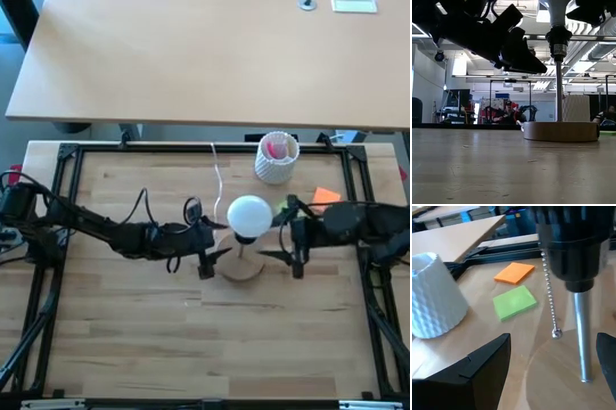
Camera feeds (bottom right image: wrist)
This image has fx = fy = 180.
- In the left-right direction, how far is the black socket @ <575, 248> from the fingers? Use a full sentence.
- Relative to the jaws, the side-to-side position of the black socket @ <575, 248> is 0.3 inches right.
